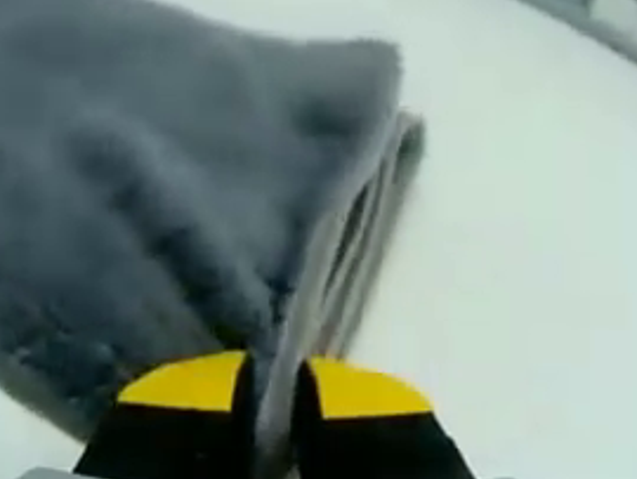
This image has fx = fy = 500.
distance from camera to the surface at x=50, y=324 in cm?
11.2
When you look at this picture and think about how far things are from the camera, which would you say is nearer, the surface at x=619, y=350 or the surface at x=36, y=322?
surface at x=36, y=322
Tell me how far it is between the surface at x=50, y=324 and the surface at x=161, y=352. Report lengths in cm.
2.9
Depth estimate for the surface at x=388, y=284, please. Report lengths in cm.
18.6
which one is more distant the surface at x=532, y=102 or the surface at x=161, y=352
surface at x=532, y=102
